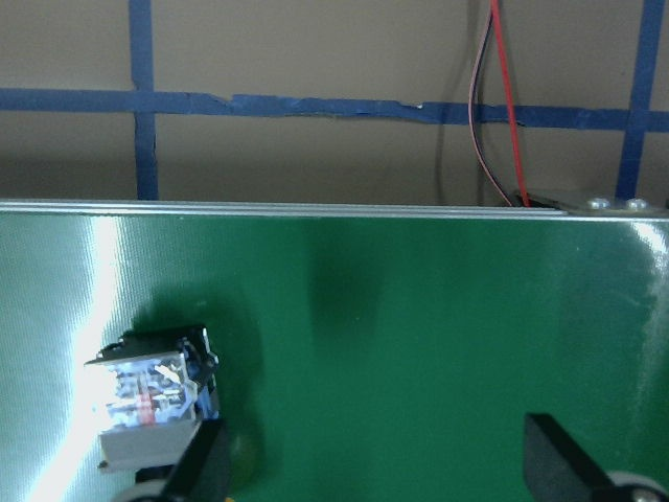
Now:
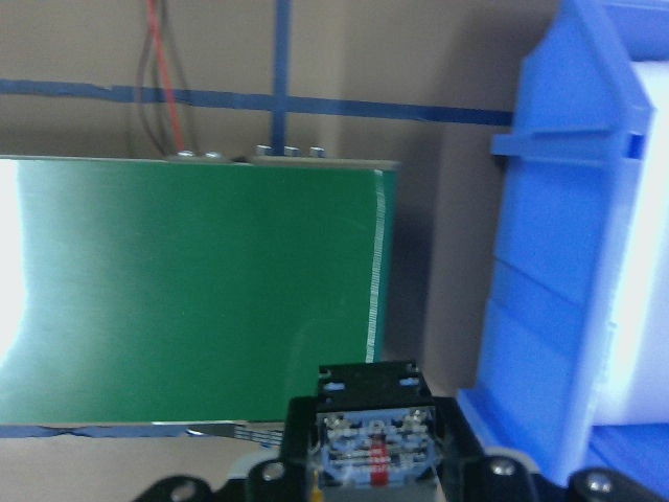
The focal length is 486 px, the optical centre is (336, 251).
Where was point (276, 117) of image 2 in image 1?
[632, 138]
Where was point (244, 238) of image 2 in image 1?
out of view
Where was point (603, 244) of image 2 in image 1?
out of view
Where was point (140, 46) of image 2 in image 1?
[465, 49]
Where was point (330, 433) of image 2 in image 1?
moved
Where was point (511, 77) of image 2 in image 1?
out of view
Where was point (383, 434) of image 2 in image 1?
moved
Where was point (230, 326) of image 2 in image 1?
[632, 439]
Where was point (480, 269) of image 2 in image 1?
out of view
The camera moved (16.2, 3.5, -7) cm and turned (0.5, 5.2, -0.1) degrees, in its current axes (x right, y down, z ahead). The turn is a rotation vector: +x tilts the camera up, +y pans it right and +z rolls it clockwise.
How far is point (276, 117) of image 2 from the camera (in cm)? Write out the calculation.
In image 1: (632, 138)
Lens distortion: small
With the camera's turn undone = (632, 138) rotated by (-0.5, -5.2, 0.1) degrees = (574, 148)
Disparity in x = 574 − 276 = 298 px
Pixels from centre = 574 − 336 = 238 px
Depth = (focal length × move right − pixels from centre × move ahead) ÷ disparity = (486 × 16.2 − 238 × (-7)) ÷ 298 = (7873.2 − (-1666)) ÷ 298 = 9539.2 ÷ 298 = 32.0 cm
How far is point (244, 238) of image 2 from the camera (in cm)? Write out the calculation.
In image 1: out of view, so can't triangulate
Estimated depth ≈ 26.7 cm
